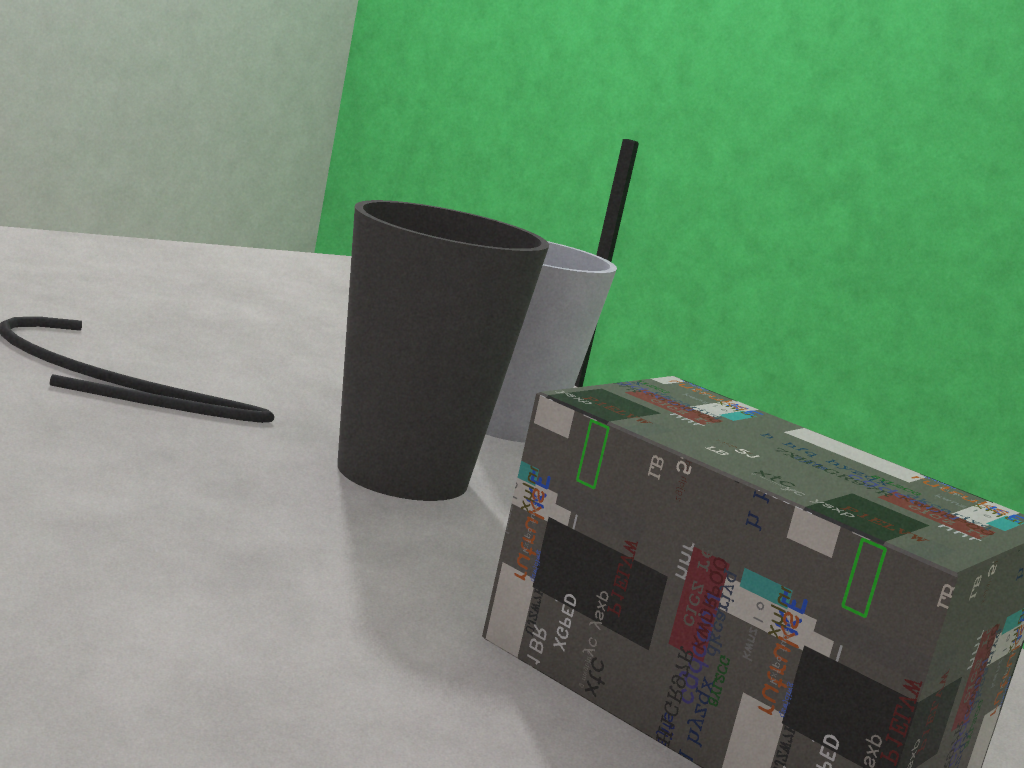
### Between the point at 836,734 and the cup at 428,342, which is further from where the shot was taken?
the cup at 428,342

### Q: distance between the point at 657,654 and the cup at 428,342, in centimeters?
16.3 cm

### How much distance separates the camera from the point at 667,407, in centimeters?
41.2 cm

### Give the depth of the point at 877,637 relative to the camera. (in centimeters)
33.6 cm

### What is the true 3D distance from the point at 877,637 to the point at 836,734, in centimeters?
2.8 cm

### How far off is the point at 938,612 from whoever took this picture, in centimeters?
32.6 cm

